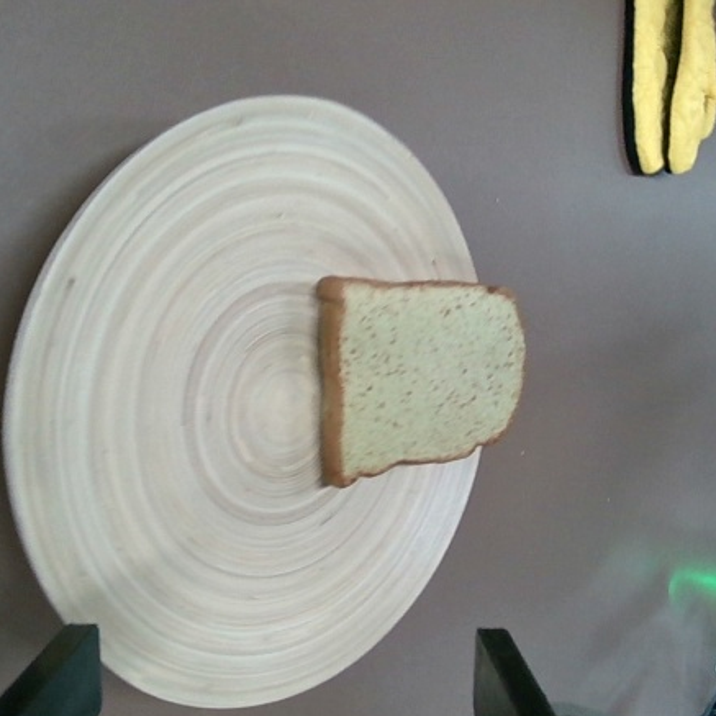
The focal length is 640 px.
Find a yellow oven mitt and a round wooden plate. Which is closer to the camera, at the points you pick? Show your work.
Yellow oven mitt: at (666, 77), depth ~ 61.4 cm
Round wooden plate: at (177, 428), depth ~ 29.5 cm
Comparison: 29.5 < 61.4
Answer: round wooden plate
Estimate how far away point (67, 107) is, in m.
0.253
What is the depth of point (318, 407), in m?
0.359
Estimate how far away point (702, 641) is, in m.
1.038
